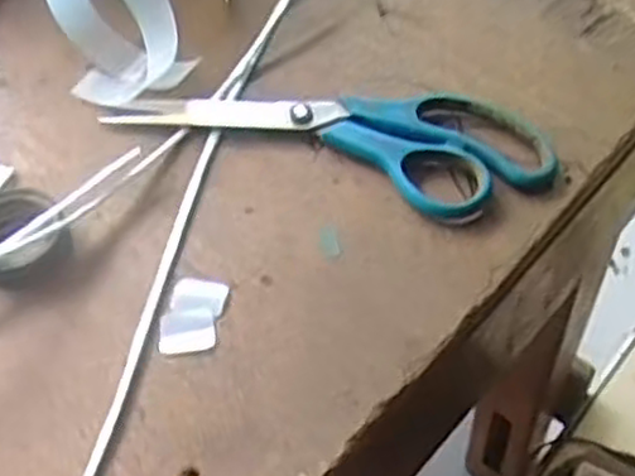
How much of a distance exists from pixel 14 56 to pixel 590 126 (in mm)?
327

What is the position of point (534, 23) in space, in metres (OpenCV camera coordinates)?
(0.127, -0.126, 0.514)

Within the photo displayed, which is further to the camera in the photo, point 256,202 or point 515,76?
point 515,76

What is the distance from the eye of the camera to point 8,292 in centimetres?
41.2

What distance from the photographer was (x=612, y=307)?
1.169 m

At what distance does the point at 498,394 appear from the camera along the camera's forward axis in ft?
2.835

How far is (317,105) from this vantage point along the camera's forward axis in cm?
46.4

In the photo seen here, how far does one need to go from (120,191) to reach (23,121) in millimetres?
79

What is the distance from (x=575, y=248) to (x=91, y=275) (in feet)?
0.877

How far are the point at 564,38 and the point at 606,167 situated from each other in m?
0.098

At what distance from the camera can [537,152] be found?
0.446m

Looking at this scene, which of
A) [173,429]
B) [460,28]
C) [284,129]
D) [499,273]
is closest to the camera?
[173,429]

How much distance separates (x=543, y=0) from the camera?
1.738ft

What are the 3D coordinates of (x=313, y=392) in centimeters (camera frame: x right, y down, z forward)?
(-0.2, 6.5, 37.3)

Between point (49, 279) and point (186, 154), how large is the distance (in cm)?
9.6

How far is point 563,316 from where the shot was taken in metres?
0.717

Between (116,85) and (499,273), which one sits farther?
(116,85)

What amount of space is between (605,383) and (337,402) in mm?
624

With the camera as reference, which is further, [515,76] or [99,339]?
[515,76]

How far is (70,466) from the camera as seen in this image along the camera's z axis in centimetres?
35.9

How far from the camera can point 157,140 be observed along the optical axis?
46.5cm

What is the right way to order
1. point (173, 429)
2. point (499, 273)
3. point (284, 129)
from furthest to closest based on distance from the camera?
point (284, 129) → point (499, 273) → point (173, 429)

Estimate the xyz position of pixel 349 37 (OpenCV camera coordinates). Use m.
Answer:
(0.018, -0.117, 0.513)
